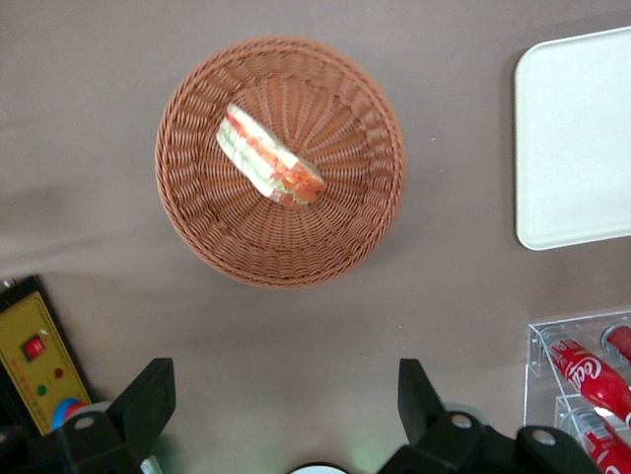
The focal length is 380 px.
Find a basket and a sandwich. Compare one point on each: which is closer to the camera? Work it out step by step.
Basket: at (335, 231), depth ≈ 51.7 cm
Sandwich: at (268, 158), depth ≈ 38.7 cm
Compare the depths: 38.7 < 51.7
Closer: sandwich
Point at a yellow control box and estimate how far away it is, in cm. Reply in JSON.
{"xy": [35, 360], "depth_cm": 50.4}
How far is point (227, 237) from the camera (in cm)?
50.9
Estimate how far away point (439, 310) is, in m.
0.57
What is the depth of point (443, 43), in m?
0.46
